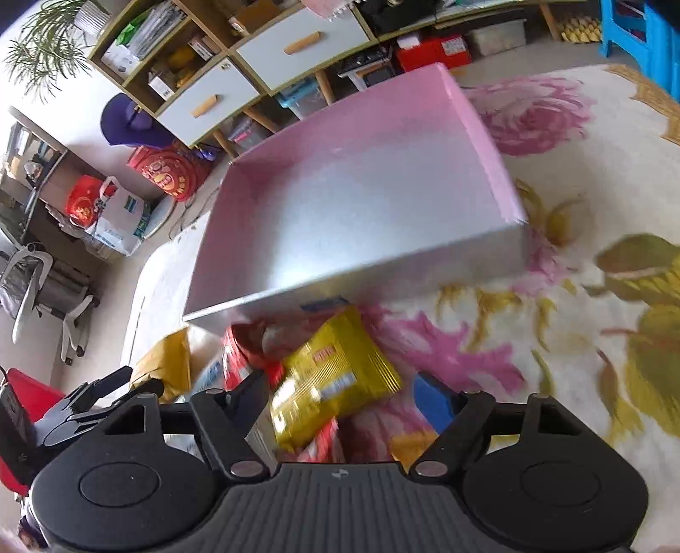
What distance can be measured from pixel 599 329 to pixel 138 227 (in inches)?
71.58

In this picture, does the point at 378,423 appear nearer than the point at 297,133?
Yes

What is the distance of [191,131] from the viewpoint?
94.4 cm

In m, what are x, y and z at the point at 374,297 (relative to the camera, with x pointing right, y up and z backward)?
(0.020, 0.002, -0.191)

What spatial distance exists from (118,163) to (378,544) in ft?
6.23

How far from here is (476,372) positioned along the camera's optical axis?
0.15 metres

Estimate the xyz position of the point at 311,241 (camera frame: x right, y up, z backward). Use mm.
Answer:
(-25, 48, -253)

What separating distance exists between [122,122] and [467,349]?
4.537ft

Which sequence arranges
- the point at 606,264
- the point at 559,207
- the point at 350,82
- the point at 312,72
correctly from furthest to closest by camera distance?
the point at 350,82, the point at 312,72, the point at 559,207, the point at 606,264

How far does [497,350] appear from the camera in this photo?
151 mm

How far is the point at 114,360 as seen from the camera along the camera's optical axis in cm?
115.4

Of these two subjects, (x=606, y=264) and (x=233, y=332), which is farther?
(x=233, y=332)

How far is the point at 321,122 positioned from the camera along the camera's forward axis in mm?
274

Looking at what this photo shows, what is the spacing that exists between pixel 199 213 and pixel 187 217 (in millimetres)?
95

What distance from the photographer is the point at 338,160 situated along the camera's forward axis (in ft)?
0.93

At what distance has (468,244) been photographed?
0.462 feet

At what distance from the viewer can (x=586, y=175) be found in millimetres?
155
